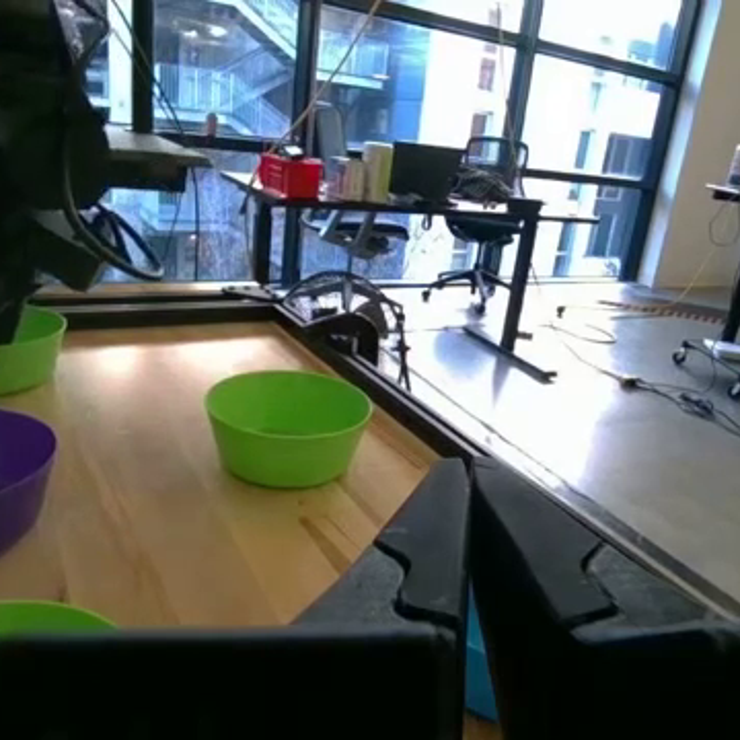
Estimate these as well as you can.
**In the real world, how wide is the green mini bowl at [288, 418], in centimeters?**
about 10.1 cm

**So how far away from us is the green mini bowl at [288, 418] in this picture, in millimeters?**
about 526 mm

